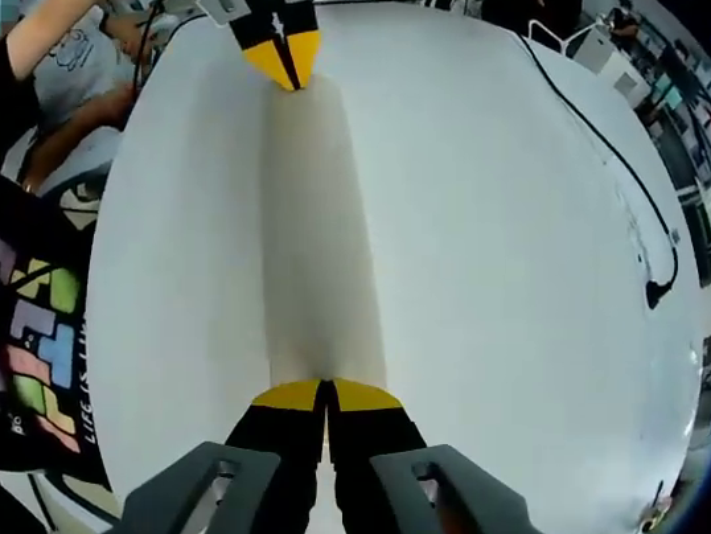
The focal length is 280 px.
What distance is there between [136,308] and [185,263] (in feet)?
0.16

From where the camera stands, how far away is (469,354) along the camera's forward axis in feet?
0.54

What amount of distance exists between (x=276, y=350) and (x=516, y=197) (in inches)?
8.54

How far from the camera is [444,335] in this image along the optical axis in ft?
0.55

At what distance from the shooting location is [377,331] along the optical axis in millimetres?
159

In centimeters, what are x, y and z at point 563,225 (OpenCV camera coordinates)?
(19.7, -3.6, 20.6)

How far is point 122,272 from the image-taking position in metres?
0.15

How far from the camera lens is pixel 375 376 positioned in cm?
14.6

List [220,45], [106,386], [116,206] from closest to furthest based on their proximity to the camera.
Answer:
[106,386], [116,206], [220,45]

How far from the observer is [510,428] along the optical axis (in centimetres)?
15.3

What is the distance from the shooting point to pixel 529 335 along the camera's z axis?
17.3 centimetres

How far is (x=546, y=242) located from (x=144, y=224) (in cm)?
32.0

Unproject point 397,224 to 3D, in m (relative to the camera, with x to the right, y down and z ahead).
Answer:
(0.028, -0.028, 0.182)

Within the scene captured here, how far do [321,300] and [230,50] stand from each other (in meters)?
0.30

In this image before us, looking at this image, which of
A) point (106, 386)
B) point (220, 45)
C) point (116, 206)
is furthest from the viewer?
point (220, 45)

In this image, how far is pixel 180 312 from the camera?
148 mm

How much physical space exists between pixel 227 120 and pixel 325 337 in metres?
0.19

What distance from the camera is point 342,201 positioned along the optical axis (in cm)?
16.6

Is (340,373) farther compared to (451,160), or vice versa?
(451,160)

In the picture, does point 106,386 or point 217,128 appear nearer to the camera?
point 106,386

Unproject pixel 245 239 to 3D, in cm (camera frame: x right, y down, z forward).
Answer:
(-7.0, -1.7, 16.7)

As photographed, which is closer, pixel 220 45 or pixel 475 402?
pixel 475 402

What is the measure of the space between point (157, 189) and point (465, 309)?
0.24 meters
